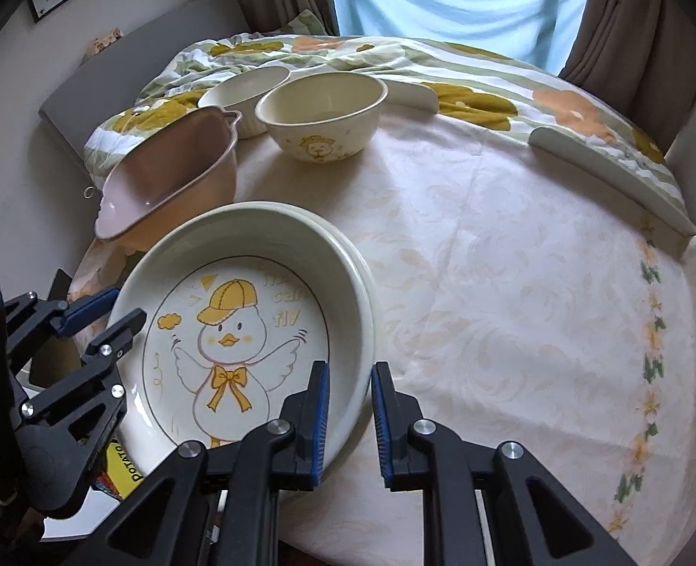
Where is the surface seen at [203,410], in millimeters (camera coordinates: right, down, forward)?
(-84, 73, 142)

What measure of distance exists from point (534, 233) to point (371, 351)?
16.7 centimetres

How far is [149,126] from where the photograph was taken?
0.565m

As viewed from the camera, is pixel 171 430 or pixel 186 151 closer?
pixel 171 430

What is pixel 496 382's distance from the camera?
0.495ft

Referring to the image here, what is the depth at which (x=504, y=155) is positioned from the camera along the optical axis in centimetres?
23.0

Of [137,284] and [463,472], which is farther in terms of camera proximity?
[137,284]

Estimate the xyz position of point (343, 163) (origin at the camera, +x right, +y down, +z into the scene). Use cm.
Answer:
(-0.4, -10.6, 24.3)

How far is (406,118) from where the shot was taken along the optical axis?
262mm

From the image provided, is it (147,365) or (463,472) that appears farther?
(147,365)

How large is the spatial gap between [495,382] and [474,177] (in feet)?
0.548

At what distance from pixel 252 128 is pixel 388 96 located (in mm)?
153

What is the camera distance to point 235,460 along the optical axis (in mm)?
65

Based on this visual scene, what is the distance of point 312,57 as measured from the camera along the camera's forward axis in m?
0.734

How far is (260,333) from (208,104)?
0.959 feet

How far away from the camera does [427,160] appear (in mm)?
234

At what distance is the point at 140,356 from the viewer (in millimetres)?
149
